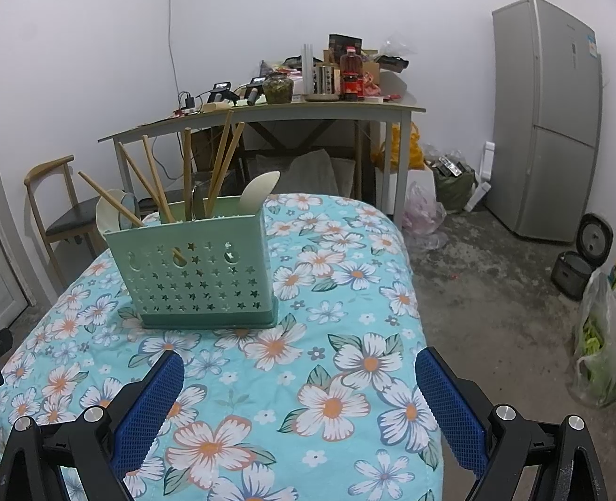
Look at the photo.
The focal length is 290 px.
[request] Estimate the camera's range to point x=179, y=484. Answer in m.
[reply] 0.157 metres
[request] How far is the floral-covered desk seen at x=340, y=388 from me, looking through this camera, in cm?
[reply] 24.6 centimetres
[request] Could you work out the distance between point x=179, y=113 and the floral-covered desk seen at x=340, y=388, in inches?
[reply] 53.9 inches
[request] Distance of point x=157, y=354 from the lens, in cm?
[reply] 28.1 centimetres
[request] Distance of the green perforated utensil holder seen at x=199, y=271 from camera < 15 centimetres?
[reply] nope
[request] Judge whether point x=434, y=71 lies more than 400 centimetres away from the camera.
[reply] nope
